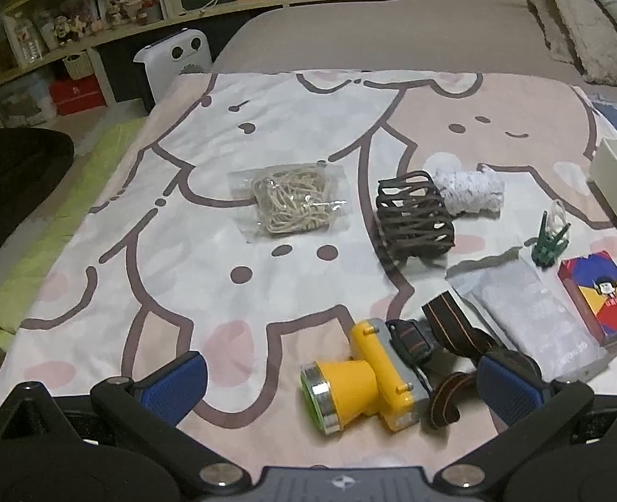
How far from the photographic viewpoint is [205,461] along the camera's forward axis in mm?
65

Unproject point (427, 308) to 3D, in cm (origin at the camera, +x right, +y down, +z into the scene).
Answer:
(8.4, 4.0, 27.9)

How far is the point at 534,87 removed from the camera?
0.540m

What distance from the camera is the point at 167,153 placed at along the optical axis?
51.5cm

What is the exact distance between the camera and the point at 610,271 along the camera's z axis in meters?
0.297

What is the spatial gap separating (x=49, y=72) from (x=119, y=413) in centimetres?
182.8

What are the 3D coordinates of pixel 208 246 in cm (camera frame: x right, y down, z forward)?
(-9.6, -0.4, 38.7)

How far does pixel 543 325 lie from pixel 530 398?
0.238 m

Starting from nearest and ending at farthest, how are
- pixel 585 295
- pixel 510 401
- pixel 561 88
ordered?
pixel 510 401
pixel 585 295
pixel 561 88

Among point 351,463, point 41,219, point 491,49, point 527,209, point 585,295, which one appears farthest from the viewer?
point 41,219

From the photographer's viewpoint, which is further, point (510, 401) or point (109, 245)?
point (109, 245)

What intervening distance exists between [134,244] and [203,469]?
37.2cm

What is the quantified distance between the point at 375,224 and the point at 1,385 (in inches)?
15.15

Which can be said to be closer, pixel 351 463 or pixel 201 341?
pixel 351 463

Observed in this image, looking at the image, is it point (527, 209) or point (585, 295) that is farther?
point (527, 209)

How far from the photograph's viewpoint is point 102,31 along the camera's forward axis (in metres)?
1.250

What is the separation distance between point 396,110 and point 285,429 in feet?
1.456

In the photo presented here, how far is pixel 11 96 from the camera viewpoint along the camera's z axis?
1352mm

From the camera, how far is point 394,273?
349mm

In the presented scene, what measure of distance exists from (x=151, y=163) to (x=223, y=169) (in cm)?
11.0

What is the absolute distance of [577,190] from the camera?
0.394 metres

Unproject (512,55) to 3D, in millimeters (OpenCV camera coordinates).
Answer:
(389, -387, 664)

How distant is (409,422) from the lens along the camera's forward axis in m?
0.242
